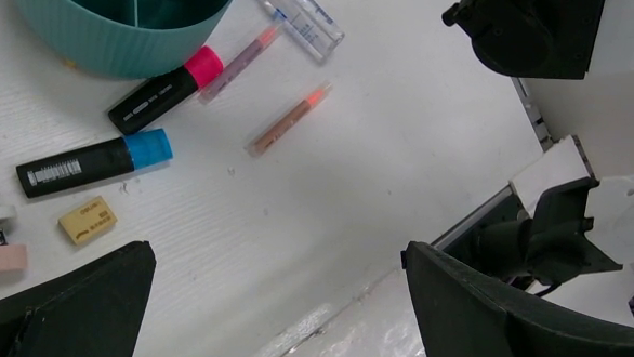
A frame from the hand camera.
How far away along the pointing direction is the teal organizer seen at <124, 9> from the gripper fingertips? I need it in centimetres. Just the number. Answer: 19.4
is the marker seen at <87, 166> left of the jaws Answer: Yes.
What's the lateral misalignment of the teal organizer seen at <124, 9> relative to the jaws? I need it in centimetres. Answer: left: 10.6
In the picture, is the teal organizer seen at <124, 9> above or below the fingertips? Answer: Above.
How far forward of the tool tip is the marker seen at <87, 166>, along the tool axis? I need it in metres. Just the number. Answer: 0.128
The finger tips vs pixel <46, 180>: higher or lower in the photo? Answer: Lower.
